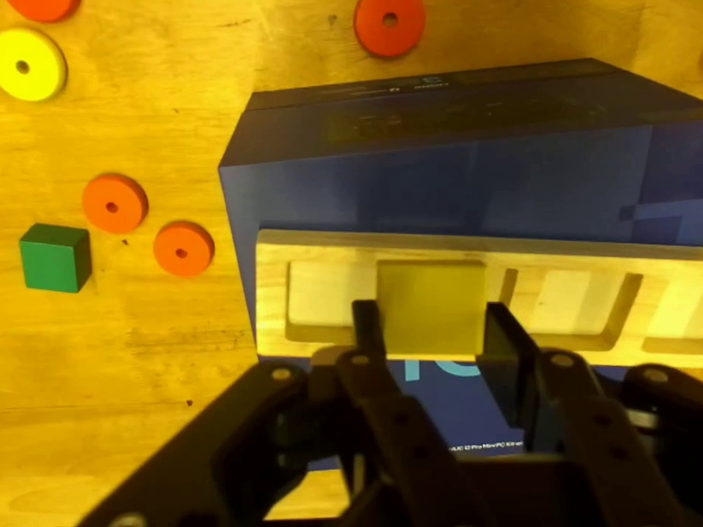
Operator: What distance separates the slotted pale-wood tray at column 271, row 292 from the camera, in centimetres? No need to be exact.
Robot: 21 centimetres
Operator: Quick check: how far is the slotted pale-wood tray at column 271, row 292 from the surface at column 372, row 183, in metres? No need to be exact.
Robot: 0.06 metres
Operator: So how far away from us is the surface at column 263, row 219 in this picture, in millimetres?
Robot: 206 millimetres
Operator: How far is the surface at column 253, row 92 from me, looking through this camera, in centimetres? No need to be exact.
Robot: 30 centimetres
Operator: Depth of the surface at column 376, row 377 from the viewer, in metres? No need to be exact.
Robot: 0.12 metres
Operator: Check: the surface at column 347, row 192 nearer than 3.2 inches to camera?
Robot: no
